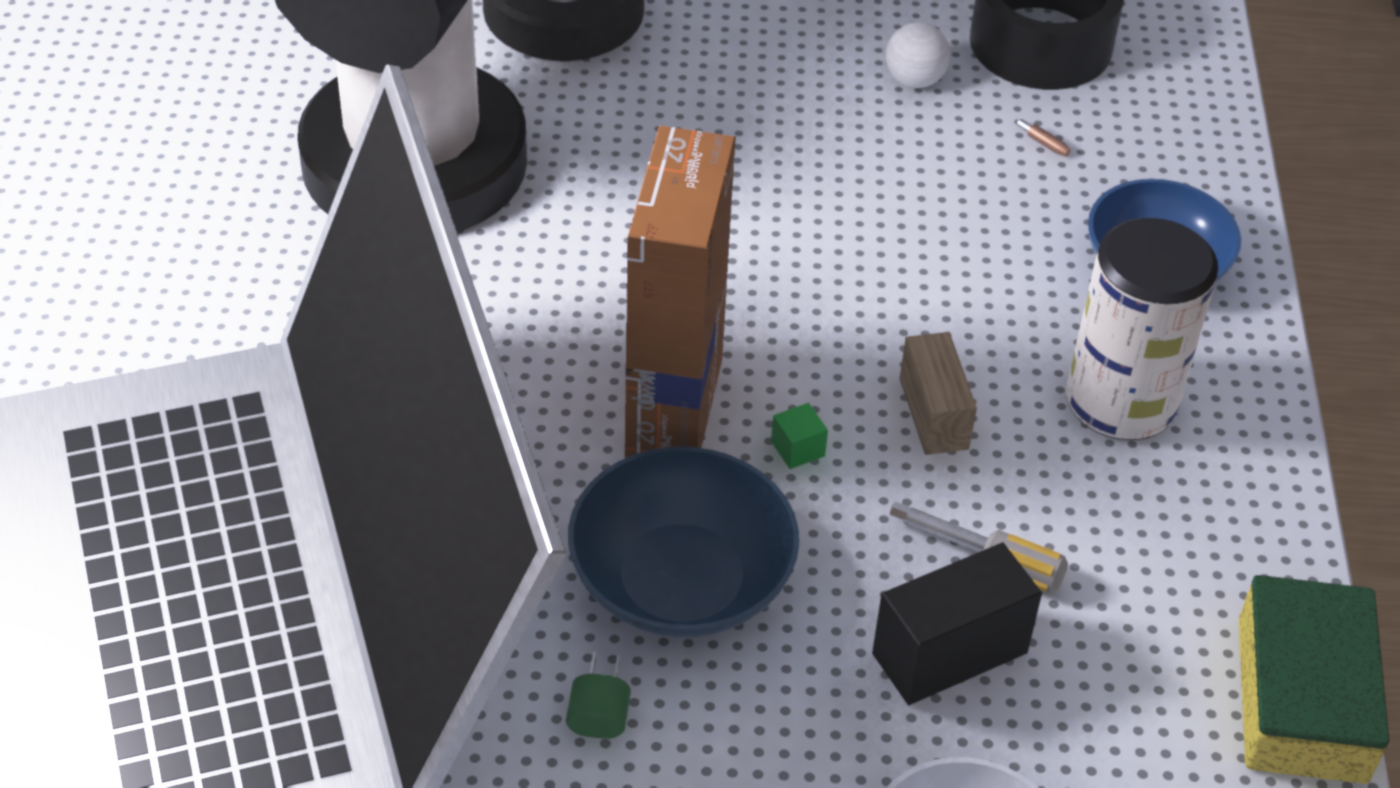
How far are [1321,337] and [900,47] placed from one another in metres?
1.057

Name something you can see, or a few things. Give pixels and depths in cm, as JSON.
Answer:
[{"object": "screwdriver", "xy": [1025, 551], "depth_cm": 121.8}, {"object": "ball", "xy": [918, 55], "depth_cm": 147.2}]

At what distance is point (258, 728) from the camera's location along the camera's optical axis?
1.139 m

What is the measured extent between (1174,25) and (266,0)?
0.626 metres

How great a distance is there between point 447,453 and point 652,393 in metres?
0.181

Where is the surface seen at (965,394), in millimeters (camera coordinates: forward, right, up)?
(1274, 150, 0)

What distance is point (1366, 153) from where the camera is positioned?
2575mm

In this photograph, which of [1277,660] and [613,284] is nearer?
[1277,660]

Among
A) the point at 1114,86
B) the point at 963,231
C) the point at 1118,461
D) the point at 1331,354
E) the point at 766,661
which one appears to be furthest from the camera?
the point at 1331,354

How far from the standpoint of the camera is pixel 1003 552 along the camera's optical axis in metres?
1.175

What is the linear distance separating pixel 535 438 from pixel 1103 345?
32.6 centimetres

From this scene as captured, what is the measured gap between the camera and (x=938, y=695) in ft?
3.874

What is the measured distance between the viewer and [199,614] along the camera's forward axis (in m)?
1.184

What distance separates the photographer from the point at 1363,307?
2.410 m

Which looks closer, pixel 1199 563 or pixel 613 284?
pixel 1199 563

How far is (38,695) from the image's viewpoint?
114.8 cm

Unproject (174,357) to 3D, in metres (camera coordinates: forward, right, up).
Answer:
(1.321, -0.309, 0.021)

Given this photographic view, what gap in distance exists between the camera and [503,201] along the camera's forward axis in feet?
4.613
